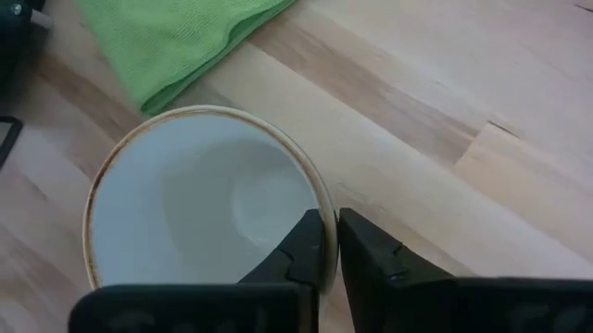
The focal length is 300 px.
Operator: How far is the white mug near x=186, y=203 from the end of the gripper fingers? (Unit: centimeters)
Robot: 8 centimetres.
